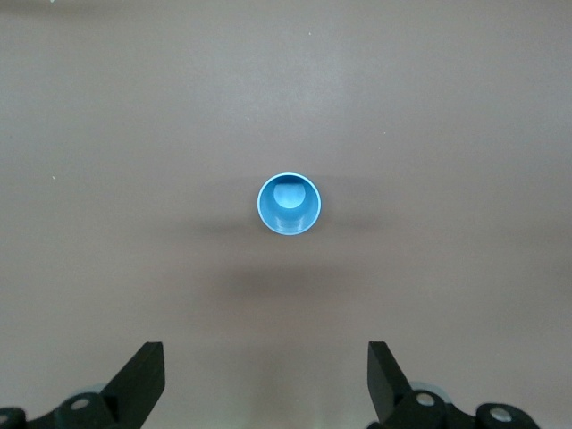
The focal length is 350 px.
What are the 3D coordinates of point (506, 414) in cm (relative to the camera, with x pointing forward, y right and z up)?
(9.3, 5.9, -5.3)

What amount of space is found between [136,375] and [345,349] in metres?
0.499

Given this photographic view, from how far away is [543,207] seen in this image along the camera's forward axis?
1.693ft

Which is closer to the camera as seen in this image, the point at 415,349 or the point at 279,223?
the point at 279,223

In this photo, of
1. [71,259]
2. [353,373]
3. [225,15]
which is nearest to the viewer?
[225,15]

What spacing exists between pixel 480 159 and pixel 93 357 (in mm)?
688

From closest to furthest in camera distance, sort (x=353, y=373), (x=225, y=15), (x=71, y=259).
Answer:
(x=225, y=15)
(x=71, y=259)
(x=353, y=373)

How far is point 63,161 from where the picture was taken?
1.639 feet

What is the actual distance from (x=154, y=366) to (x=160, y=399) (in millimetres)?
546

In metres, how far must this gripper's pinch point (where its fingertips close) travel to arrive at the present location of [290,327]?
0.416

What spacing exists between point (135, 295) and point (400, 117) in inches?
19.12

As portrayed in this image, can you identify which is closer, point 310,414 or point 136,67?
point 136,67

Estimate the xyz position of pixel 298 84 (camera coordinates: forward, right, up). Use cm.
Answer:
(47.7, 1.3, 18.5)

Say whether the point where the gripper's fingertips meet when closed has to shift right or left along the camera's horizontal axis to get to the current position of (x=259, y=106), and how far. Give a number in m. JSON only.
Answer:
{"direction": "left", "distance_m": 0.030}

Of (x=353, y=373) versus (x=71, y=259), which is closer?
(x=71, y=259)

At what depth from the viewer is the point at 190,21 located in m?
0.457

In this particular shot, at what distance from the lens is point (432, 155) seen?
49.9cm

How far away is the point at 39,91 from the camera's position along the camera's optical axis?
47.7cm

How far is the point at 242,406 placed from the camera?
60.0cm

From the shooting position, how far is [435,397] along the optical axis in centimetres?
10.4

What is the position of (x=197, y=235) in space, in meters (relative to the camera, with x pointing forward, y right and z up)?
(0.527, -0.138, -0.026)

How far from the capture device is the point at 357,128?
0.491 metres

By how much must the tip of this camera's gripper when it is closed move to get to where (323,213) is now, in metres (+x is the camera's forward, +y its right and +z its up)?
(0.356, 0.062, 0.070)

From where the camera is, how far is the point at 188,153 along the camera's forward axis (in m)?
0.497

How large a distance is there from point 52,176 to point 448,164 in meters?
0.580

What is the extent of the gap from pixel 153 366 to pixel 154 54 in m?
0.450

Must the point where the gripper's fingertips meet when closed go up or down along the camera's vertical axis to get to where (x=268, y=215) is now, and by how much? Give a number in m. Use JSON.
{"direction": "up", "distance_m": 0.066}
